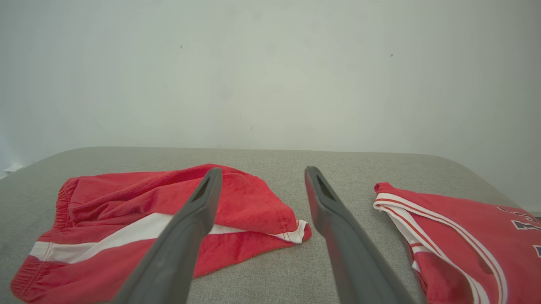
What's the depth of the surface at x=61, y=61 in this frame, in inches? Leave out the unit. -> 25.5
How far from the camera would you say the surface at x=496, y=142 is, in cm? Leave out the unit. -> 56.1
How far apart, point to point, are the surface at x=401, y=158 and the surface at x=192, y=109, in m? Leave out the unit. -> 0.595
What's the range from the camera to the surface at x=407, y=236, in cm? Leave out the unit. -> 22.4
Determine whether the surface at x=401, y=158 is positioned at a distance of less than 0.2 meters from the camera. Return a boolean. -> False
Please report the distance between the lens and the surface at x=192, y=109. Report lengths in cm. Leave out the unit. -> 65.8
